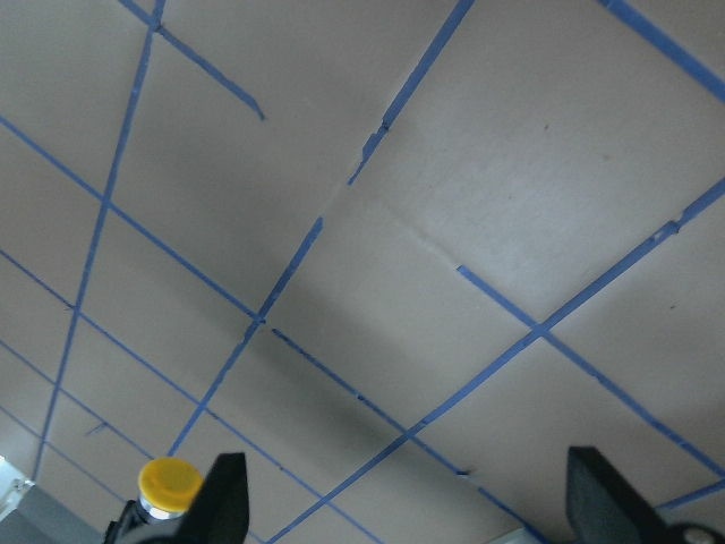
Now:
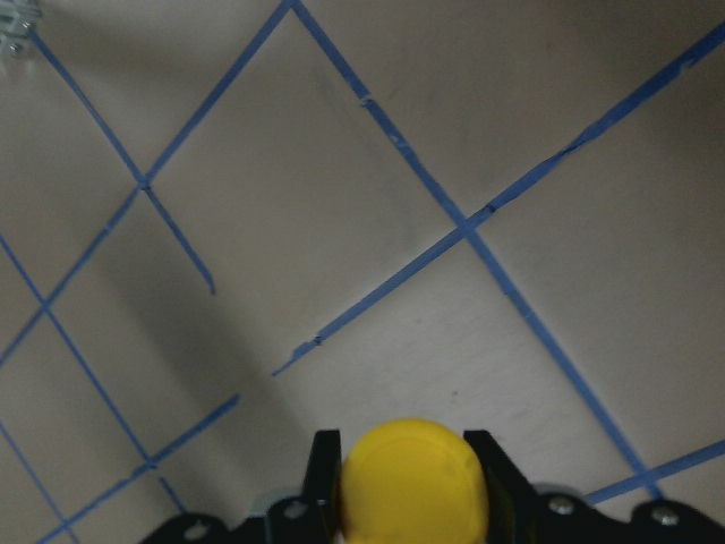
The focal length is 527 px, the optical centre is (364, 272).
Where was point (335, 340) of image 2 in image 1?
[404, 118]
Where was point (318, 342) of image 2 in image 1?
[387, 128]
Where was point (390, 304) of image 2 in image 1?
[453, 50]
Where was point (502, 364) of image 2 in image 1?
[594, 69]
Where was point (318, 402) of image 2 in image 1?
[403, 194]
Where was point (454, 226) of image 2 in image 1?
out of view
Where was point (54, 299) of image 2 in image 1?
[113, 192]
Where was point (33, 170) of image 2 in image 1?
[42, 61]
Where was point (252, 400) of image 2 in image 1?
[335, 218]
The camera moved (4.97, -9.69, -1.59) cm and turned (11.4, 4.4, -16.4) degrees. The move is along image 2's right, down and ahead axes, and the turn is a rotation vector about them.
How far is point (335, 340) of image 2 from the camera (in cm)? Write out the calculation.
In image 1: (404, 118)
Lens distortion: small
Corrected for the turn = (404, 118) rotated by (-11.4, -4.4, 16.4) degrees = (389, 237)
Shift in y = 237 − 340 = -103 px
Pixels from centre = 237 − 272 = -35 px
Depth = (focal length × move down − pixels from centre × move ahead) / shift = (527 × (-9.69) − (-35) × (-1.59)) / (-103) = (-5106.63 − 55.65) / (-103) = -5162.28 / (-103) = 50.1 cm
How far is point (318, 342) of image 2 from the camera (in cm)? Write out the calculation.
In image 1: (387, 128)
Lens distortion: small
Corrected for the turn = (387, 128) rotated by (-11.4, -4.4, 16.4) degrees = (371, 241)
Shift in y = 241 − 342 = -101 px
Pixels from centre = 241 − 272 = -31 px
Depth = (focal length × move down − pixels from centre × move ahead) / shift = (527 × (-9.69) − (-31) × (-1.59)) / (-101) = (-5106.63 − 49.29) / (-101) = -5155.92 / (-101) = 51.0 cm
